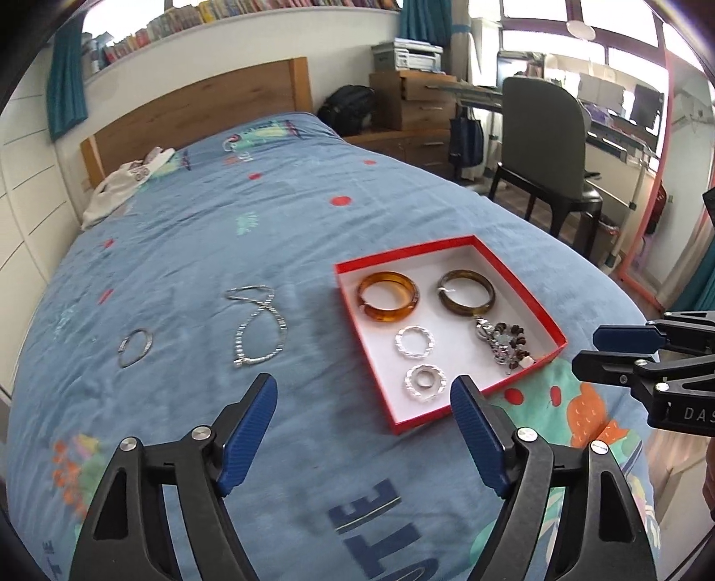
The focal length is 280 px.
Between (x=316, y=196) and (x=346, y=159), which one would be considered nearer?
(x=316, y=196)

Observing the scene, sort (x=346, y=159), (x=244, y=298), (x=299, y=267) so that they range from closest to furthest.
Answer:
(x=244, y=298) < (x=299, y=267) < (x=346, y=159)

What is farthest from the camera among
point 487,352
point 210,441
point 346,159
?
point 346,159

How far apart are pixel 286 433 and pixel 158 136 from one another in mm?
1810

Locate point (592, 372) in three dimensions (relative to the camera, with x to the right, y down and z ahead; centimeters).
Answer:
(13.5, 4.5, 10.9)

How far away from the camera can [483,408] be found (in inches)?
3.22

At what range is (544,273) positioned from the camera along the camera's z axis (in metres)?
0.338

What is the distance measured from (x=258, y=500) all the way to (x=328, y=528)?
0.210 ft

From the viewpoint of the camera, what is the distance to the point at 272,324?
0.309 metres

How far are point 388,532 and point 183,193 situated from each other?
3.354ft

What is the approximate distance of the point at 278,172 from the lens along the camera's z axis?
755 millimetres

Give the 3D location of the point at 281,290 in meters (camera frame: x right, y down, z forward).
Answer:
(-0.099, -0.001, 0.352)

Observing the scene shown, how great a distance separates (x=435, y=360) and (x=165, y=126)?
1842 mm

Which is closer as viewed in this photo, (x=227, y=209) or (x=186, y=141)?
(x=227, y=209)

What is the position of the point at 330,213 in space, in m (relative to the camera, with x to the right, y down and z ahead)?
(-0.052, -0.147, 0.512)

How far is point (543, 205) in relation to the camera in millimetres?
1389

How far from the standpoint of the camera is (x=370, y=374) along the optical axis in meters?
0.256

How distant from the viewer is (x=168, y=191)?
2.729 ft

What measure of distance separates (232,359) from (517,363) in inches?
12.16

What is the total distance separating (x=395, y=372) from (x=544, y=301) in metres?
0.221

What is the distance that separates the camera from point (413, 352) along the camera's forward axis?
27.7 cm

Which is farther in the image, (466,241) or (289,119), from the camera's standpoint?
(289,119)

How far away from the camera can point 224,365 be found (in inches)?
10.65
